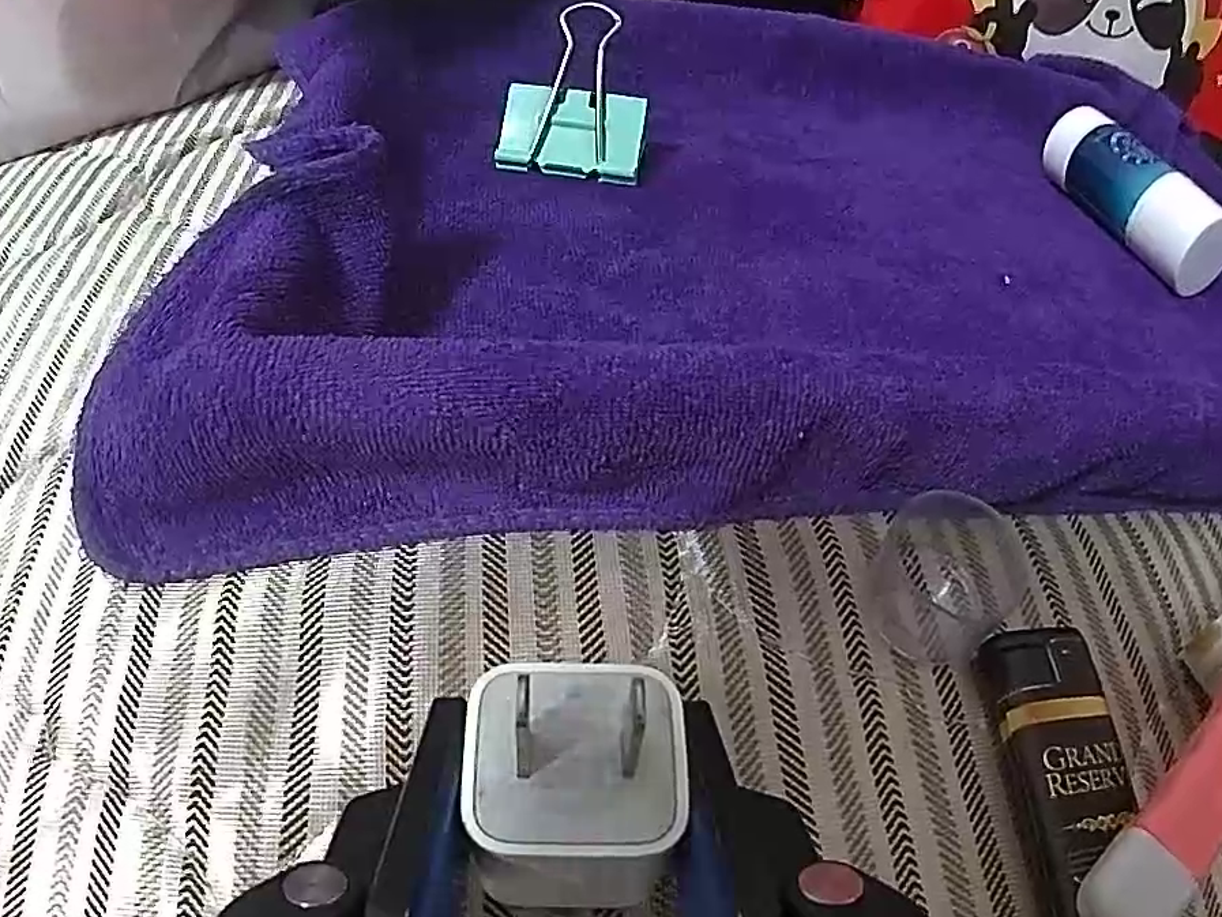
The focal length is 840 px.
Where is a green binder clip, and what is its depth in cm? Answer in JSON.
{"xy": [576, 128], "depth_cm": 22.2}
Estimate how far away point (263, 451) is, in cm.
12.6
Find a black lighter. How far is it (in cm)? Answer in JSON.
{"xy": [1074, 769], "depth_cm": 11.6}
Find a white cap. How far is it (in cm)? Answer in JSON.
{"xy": [1153, 209], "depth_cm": 21.5}
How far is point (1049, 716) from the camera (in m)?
0.12
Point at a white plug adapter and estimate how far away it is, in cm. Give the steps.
Location: (576, 775)
Edge pixels: (459, 786), (688, 786)
Size in pixels = 688 − 459 = 229 px
Real size ≈ 2.7 cm
Distance = focal length × real size ÷ size in pixels = 840 × 2.7 ÷ 229 = 9.9 cm
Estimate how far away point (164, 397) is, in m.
0.12
